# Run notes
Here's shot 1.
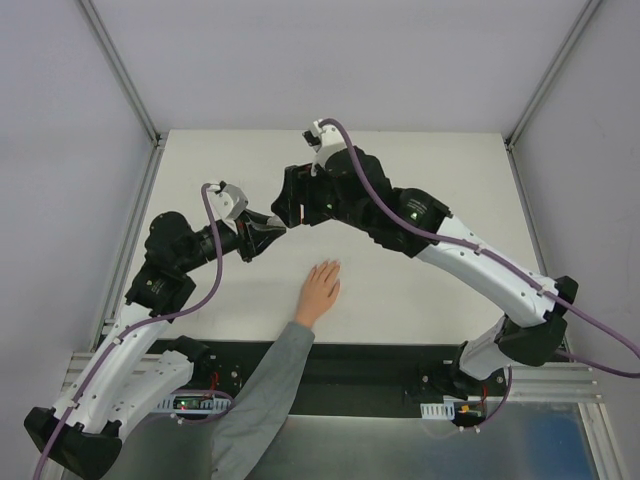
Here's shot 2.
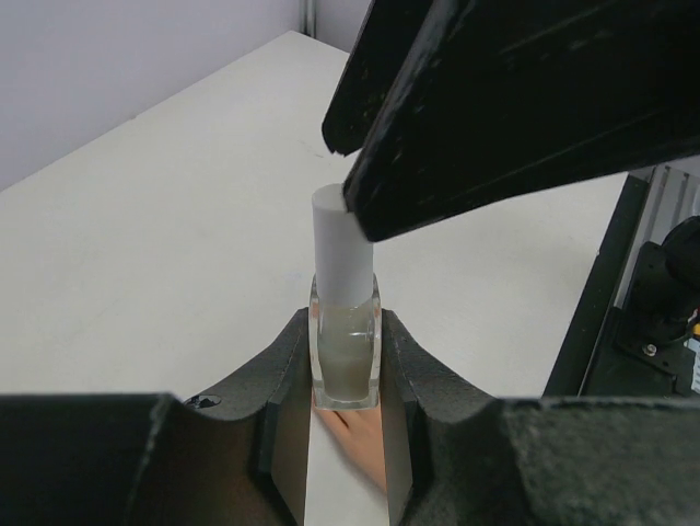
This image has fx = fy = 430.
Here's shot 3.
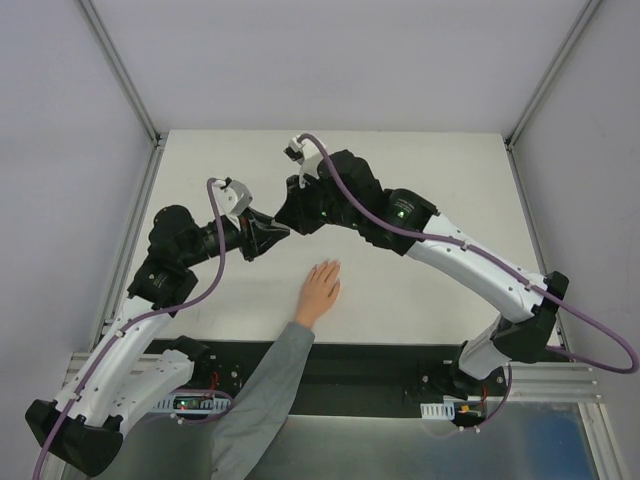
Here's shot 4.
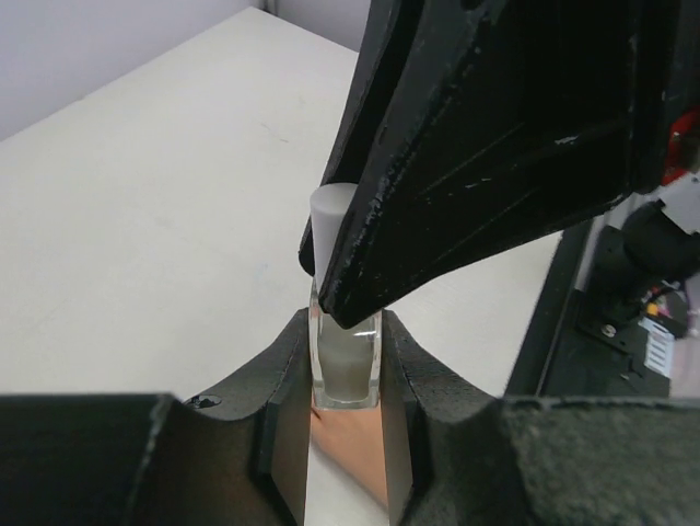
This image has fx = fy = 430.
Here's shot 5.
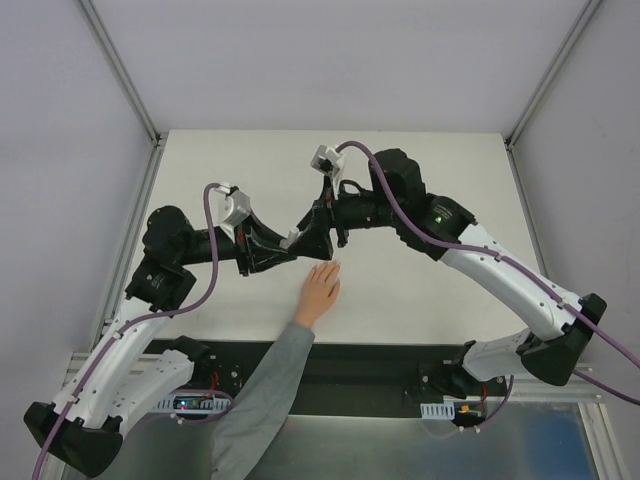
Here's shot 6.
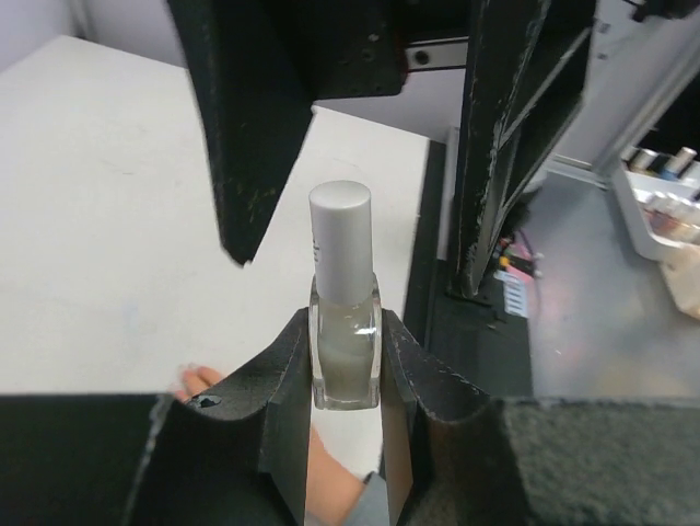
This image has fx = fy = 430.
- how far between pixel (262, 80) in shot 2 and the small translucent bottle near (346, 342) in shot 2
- Taking depth into account, pixel (262, 80) in shot 2 and the small translucent bottle near (346, 342) in shot 2 are 0.755m apart.
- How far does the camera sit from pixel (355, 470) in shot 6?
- Relative to the camera, pixel (355, 470) in shot 6 sits at a depth of 0.417m.
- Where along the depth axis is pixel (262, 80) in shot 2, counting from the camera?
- In camera coordinates, pixel (262, 80) in shot 2 has a depth of 0.763m.
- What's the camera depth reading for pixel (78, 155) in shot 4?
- The camera is separated from pixel (78, 155) in shot 4 by 0.563m.
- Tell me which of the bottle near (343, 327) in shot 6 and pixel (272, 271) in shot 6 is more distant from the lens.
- Of the bottle near (343, 327) in shot 6 and pixel (272, 271) in shot 6, the more distant from the viewpoint is pixel (272, 271) in shot 6.
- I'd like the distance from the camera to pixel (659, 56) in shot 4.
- Pixel (659, 56) in shot 4 has a depth from the camera of 0.077m.
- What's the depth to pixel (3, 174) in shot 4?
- Pixel (3, 174) in shot 4 is at a depth of 0.531m.
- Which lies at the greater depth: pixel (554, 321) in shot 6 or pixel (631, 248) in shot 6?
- From the camera's viewpoint, the farther of pixel (554, 321) in shot 6 and pixel (631, 248) in shot 6 is pixel (631, 248) in shot 6.
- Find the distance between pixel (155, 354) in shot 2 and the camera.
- From the lens, pixel (155, 354) in shot 2 is about 0.447m away.
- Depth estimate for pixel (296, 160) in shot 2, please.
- From the lens, pixel (296, 160) in shot 2 is about 0.643m away.
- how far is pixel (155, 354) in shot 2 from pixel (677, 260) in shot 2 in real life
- The distance from pixel (677, 260) in shot 2 to pixel (155, 354) in shot 2 is 0.558m.
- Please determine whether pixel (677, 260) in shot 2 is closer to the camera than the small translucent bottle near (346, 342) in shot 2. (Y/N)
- N
